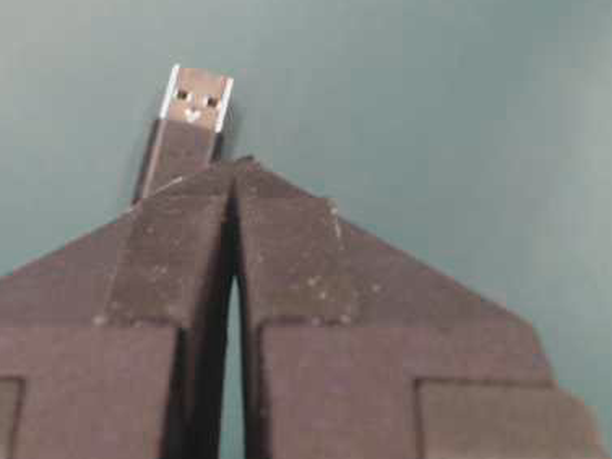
**What's the camera's distance to the spot at (x=471, y=7)?**
approximately 26.8 centimetres

**What's the camera's distance to the spot at (x=47, y=223)?**
approximately 21.5 centimetres

**What's the camera's distance to the spot at (x=101, y=187)?**
approximately 22.1 centimetres

**What's the camera's distance to the spot at (x=474, y=52)?**
approximately 26.1 centimetres

**What's the camera's distance to the spot at (x=336, y=88)?**
approximately 24.7 centimetres

**What's the camera's distance to the spot at (x=172, y=10)?**
approximately 25.0 centimetres

